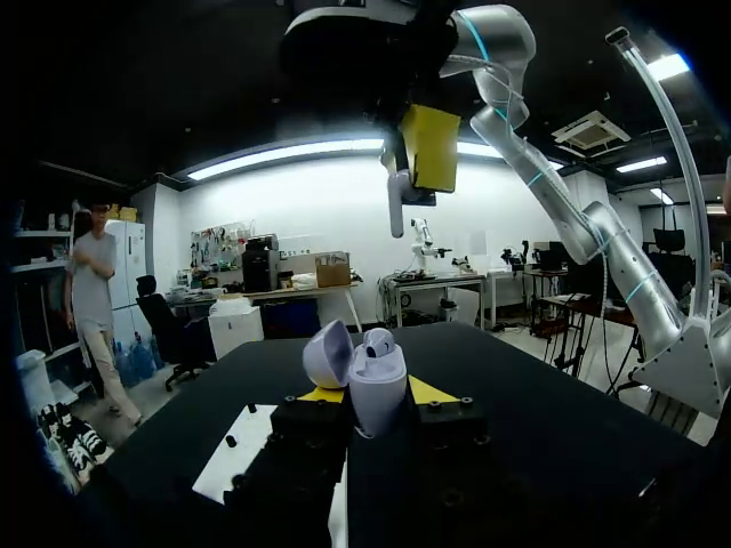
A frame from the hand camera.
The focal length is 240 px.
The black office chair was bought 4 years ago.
If I'm looking through this camera, how far away is point column 263, row 251?
2.44 metres
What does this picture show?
A gripper holds a small open case over a dark table in a workshop-like room, with a silver robot arm on the right and a person standing on the left.
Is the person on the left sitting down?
No, the person is standing.
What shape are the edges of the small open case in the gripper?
The case has rounded edges.
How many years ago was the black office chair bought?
It was bought 4 years ago.
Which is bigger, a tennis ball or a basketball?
A basketball
Could you check if the lilac earbud case at column 377, row 387 is closer to the camera than 0.13 metres?
Yes
camera to point column 358, row 191 distance pls
3.02 metres
